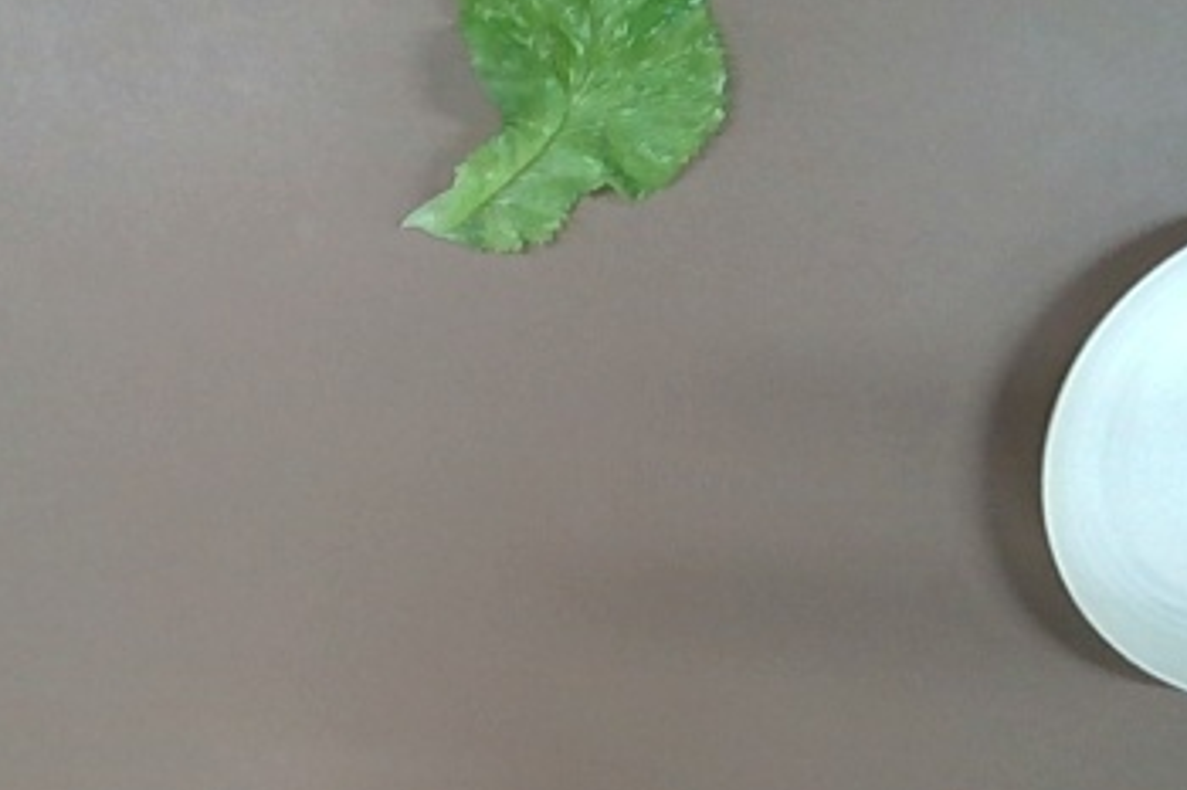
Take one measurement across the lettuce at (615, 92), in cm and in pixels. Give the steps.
Actual span ≈ 11.3 cm
Opposite edges: (473, 60), (724, 118)
Span in the image = √((724 − 473)² + (118 − 60)²) = 258 px
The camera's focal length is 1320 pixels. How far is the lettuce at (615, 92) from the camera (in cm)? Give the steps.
Distance = focal length × actual span ÷ span in the image = 1320 × 11.3 ÷ 258 = 57.8 cm
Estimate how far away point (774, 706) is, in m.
0.64
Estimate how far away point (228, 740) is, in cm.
66.2
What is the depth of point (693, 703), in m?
0.64
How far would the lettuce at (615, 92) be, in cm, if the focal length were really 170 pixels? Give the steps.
Distance = focal length × actual span ÷ span in the image = 170 × 11.3 ÷ 258 = 7.4 cm
